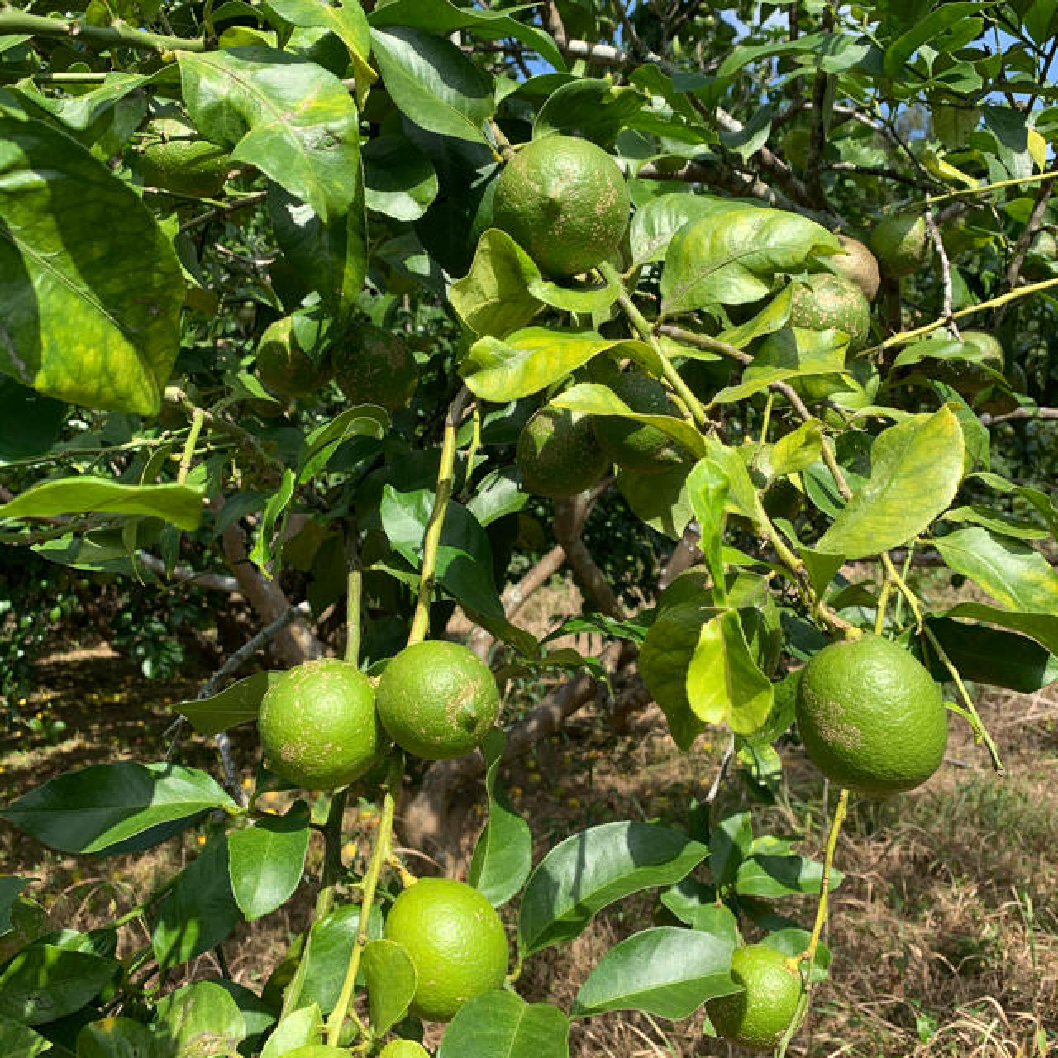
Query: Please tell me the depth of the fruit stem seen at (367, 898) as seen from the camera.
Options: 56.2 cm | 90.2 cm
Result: 56.2 cm
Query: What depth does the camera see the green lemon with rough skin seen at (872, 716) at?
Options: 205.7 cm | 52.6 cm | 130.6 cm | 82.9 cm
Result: 52.6 cm
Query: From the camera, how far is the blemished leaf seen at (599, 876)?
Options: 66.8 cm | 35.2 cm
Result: 66.8 cm
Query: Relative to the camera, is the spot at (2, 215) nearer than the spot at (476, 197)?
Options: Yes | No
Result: Yes
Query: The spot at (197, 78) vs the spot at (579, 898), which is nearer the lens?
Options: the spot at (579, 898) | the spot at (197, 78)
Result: the spot at (197, 78)
